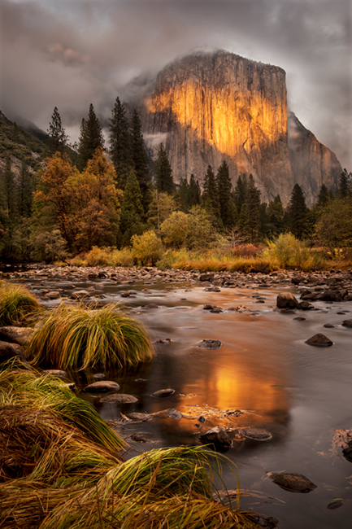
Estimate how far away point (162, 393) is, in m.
3.490
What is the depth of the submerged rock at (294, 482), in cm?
199.0
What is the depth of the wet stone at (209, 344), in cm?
547.7
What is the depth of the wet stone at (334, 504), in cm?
182.7
